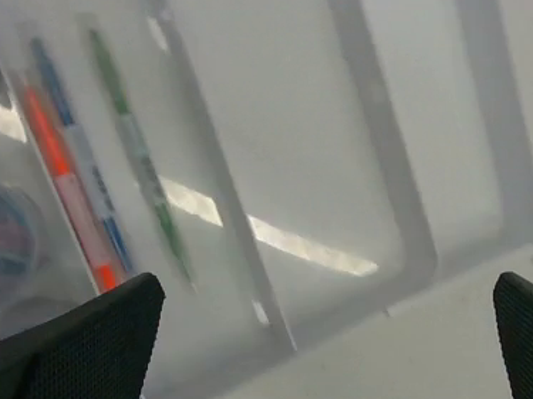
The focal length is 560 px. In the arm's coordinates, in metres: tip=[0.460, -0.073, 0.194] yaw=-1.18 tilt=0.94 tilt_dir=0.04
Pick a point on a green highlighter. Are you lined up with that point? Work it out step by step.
Green highlighter: at (130, 129)
Spot straight below the gripper: (194, 267)
Offset right in the image ~ -0.035 m
Offset up in the image ~ 0.074 m
Image right, in the arm's axes = (cos(yaw), sin(yaw)) = (cos(-1.18), sin(-1.18)) = (0.381, -0.925)
Image up, in the arm's axes = (-sin(yaw), cos(yaw)) = (0.925, 0.381)
Move = offset right * image right + offset up * image up = -0.035 * (0.381, -0.925) + 0.074 * (0.925, 0.381) = (0.055, 0.061) m
New position = tip + move = (0.460, -0.073) + (0.055, 0.061) = (0.515, -0.012) m
Length of the move = sqrt(0.055**2 + 0.061**2) = 0.082 m
Lined up (within 0.02 m)? 0.082 >= 0.02, so no
